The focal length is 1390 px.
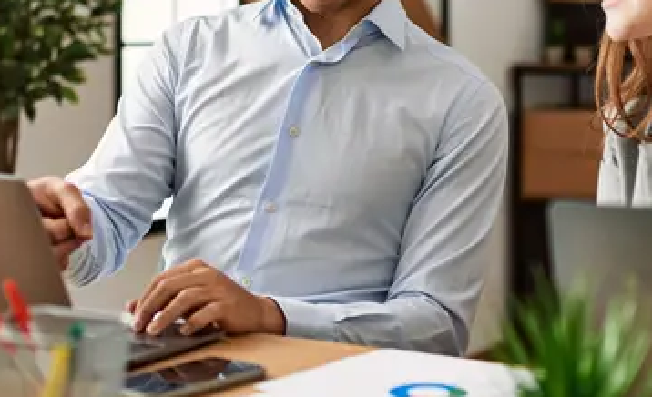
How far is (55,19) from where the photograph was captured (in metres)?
3.20

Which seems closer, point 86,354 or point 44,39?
point 86,354

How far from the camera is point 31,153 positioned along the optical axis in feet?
12.5

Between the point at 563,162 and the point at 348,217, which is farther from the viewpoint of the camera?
the point at 563,162

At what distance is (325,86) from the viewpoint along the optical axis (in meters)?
2.07

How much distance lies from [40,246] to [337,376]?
1.07ft

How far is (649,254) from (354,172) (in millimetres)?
986

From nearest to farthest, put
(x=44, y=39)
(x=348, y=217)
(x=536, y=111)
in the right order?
(x=348, y=217), (x=44, y=39), (x=536, y=111)

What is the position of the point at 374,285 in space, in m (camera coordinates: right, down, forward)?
(0.07, 0.13, 2.03)

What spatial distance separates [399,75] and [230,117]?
10.6 inches

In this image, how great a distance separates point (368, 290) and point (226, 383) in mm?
654

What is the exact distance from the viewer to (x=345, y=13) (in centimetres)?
214

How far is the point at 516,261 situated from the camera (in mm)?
5237

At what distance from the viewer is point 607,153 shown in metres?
1.76

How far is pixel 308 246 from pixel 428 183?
200 mm

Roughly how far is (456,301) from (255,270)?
300 mm

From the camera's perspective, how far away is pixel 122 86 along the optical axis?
416cm

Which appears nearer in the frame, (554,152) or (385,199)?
(385,199)

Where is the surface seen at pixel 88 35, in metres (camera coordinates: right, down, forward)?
(-0.58, -0.40, 3.42)

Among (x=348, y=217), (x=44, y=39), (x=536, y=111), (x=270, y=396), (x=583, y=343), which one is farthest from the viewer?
(x=536, y=111)

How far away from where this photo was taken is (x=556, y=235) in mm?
1092

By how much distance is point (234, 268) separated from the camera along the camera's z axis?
206 centimetres

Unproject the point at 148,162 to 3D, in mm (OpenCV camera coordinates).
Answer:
(-273, -55, 2158)
